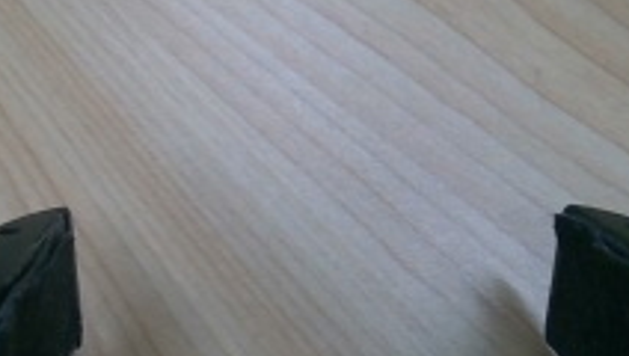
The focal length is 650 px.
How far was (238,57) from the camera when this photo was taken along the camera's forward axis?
0.13 m

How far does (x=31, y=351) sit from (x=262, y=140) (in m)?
0.06

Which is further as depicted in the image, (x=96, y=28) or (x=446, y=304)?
(x=96, y=28)

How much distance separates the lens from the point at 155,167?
0.390 ft

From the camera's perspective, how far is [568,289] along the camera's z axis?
8.8 cm

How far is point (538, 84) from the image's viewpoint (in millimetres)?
131

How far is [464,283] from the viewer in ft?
0.37

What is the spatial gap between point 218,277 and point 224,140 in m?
0.03

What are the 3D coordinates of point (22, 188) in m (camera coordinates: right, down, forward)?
(-0.055, 0.002, 0.116)

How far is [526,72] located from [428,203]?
35 mm

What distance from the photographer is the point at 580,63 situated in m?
0.13

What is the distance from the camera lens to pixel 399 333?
10.8cm

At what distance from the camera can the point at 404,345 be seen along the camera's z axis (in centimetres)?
10.7

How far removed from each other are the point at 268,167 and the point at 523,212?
4.6 cm

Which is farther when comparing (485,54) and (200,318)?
(485,54)

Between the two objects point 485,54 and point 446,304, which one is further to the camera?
point 485,54

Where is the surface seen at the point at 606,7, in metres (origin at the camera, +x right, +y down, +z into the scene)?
(0.060, -0.035, 0.140)

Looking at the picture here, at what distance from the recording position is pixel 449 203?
11.9 cm

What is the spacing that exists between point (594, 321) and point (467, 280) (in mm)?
31

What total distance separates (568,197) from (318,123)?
0.154ft

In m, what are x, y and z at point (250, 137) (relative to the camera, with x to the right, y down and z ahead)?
(-0.012, -0.008, 0.122)
